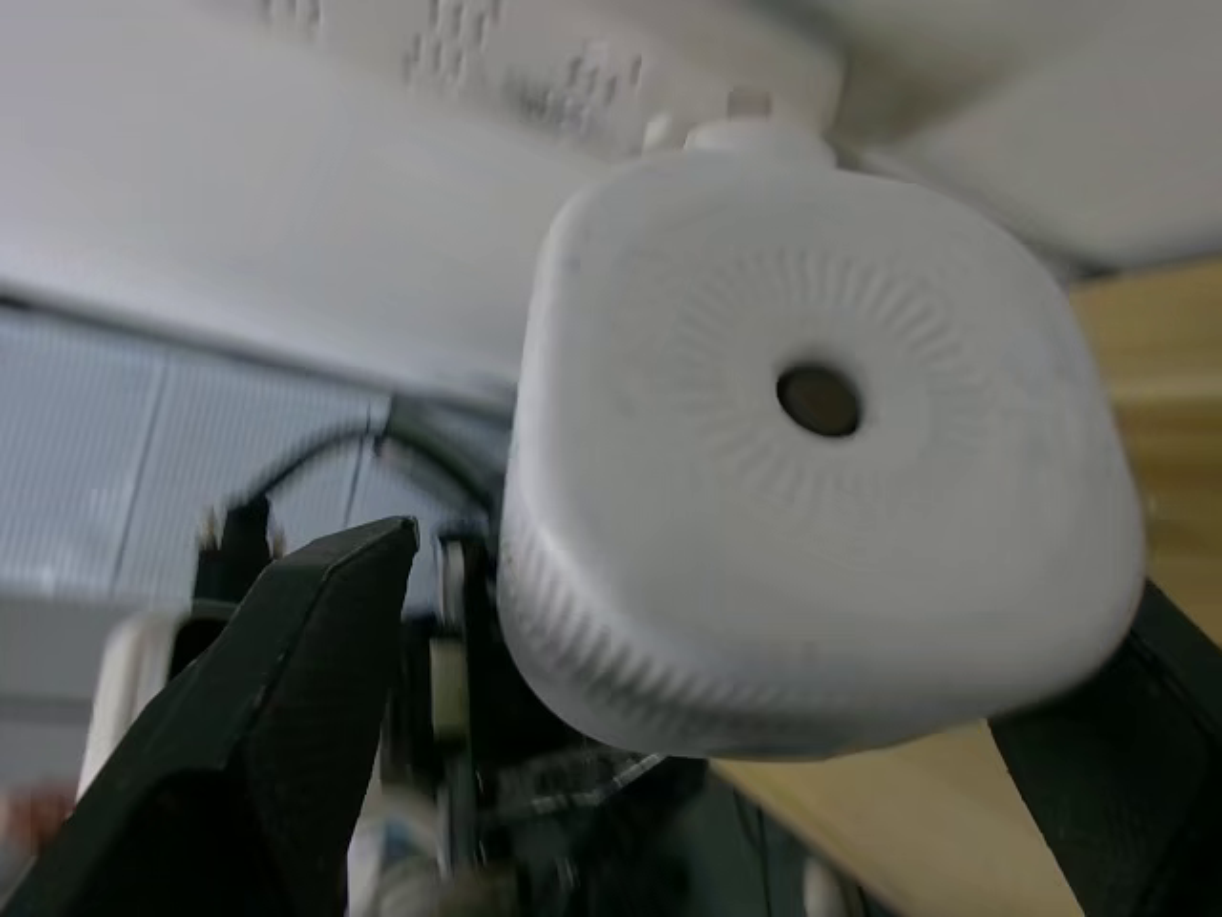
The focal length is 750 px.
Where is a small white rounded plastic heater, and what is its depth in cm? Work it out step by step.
Position in the image: (825, 516)
Edges: (513, 439), (1126, 462)
Apparent size = √((1126 − 513)² + (462 − 439)²) = 613 px
Actual size ≈ 6.1 cm
Depth = focal length × actual size ÷ apparent size = 750 × 6.1 ÷ 613 = 7.5 cm
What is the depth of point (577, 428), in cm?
6.7
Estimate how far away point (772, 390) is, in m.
0.073
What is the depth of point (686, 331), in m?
0.073
